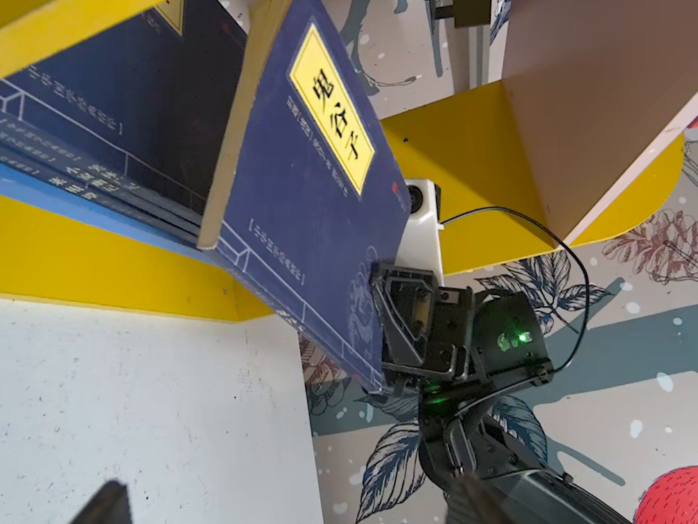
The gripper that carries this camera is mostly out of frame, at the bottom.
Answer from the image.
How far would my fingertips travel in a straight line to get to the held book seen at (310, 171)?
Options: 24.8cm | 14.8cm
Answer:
14.8cm
